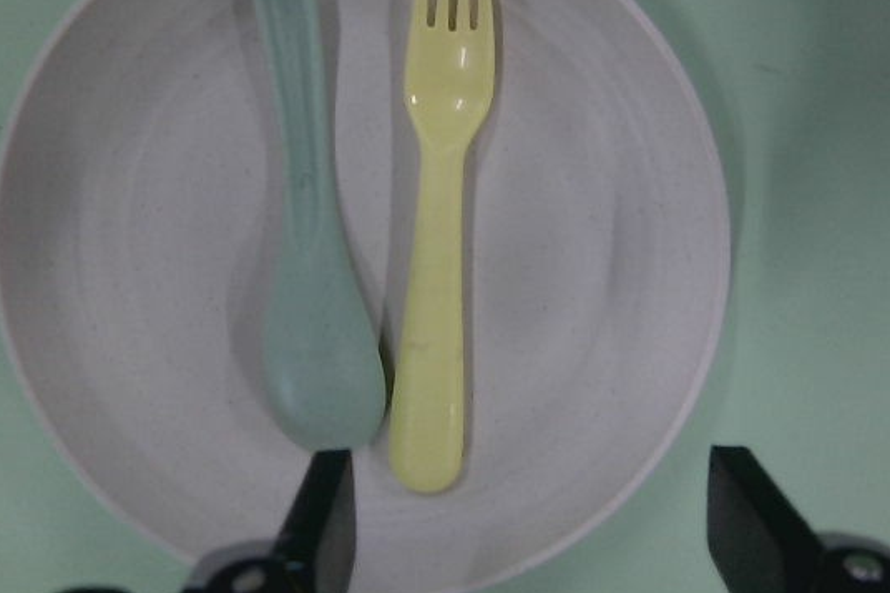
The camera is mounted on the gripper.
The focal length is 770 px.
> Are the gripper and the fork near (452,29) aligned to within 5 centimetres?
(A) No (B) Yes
(A)
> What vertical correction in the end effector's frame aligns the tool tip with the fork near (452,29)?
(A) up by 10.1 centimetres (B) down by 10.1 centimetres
(A)
